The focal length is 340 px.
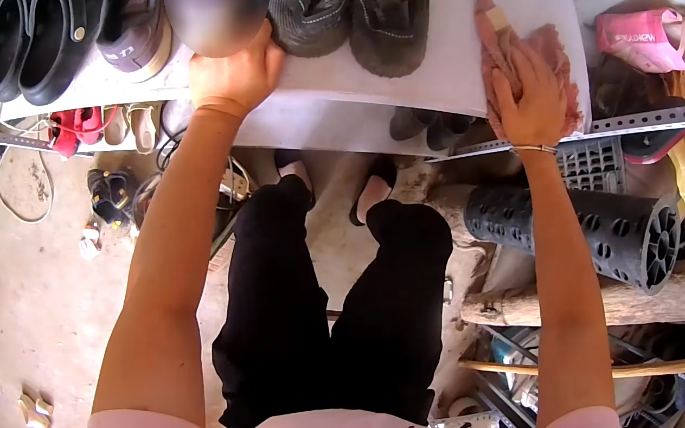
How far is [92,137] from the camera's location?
2.355 feet

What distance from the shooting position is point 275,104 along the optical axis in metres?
0.824

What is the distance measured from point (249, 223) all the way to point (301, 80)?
0.955 ft

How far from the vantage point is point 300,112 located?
0.823 meters

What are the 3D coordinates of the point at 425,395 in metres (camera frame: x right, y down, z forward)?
(0.152, 0.330, 0.532)

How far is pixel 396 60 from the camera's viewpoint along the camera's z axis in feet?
1.026

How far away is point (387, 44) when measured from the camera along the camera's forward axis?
11.95 inches

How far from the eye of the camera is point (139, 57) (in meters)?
0.263

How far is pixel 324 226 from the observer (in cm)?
102.1

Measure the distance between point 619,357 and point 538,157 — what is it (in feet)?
3.724

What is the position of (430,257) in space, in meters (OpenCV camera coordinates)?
(0.160, 0.079, 0.588)

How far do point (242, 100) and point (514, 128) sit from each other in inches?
12.35

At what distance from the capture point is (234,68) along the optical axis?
11.44 inches

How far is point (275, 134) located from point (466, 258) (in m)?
0.780

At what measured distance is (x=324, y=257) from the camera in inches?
39.92

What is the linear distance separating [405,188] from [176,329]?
0.893 meters

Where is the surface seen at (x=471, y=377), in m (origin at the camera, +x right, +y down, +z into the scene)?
(0.523, 0.664, 1.172)
